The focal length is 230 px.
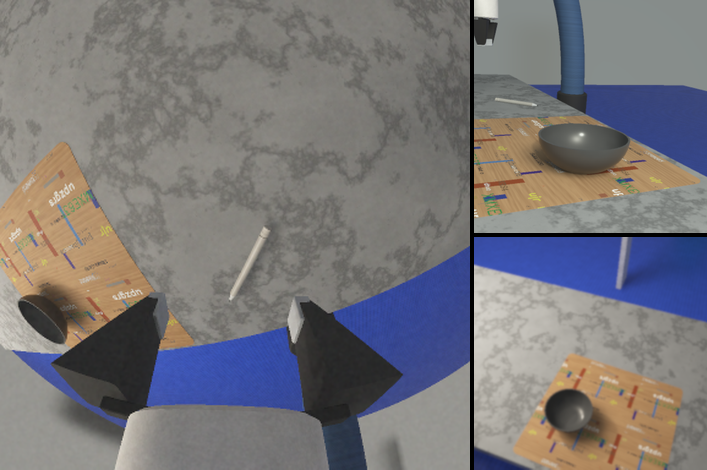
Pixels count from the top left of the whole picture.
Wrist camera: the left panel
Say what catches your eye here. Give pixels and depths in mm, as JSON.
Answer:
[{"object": "bowl", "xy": [42, 320], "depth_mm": 358}, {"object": "pen", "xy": [250, 261], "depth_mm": 263}]

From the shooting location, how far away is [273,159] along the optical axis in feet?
0.707

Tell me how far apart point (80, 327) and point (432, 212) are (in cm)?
66.8

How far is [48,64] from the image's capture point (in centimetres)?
15.0

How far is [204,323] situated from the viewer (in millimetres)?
336

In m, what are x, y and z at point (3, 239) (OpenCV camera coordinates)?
(-0.459, 0.009, 0.278)

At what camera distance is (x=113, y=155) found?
215mm

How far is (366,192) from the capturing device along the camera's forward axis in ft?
0.742

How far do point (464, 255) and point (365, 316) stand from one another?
2.888 ft

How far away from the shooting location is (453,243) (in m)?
0.252

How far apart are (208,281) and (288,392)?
7.062 feet

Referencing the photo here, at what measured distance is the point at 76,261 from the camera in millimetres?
288

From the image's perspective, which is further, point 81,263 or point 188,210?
point 81,263

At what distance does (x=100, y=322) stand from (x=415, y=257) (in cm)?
55.9

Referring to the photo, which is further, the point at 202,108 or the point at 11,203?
the point at 11,203

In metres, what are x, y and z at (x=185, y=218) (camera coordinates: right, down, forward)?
(-0.056, -0.019, 0.250)

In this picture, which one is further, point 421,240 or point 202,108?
point 421,240

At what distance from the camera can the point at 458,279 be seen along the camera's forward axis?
3.580 ft
